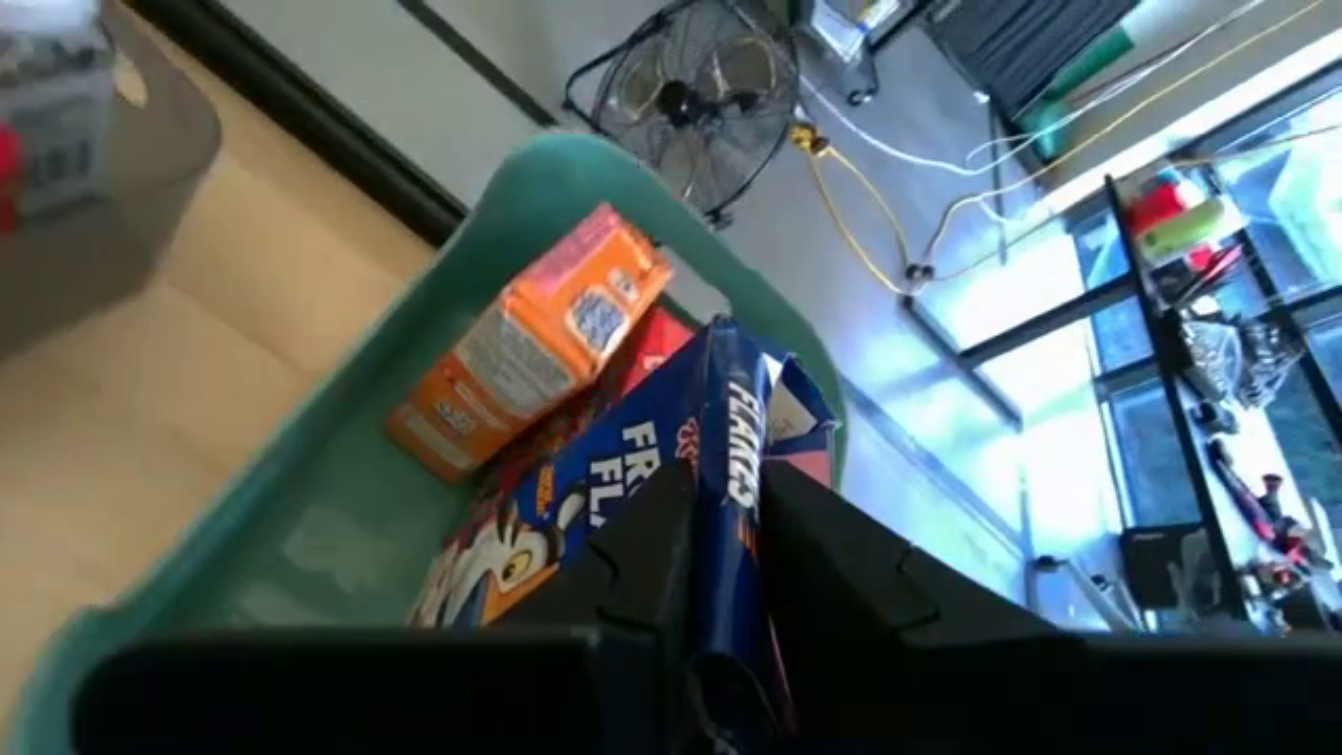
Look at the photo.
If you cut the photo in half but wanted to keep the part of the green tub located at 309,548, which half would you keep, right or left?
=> left
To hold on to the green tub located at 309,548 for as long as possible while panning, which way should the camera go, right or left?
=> left
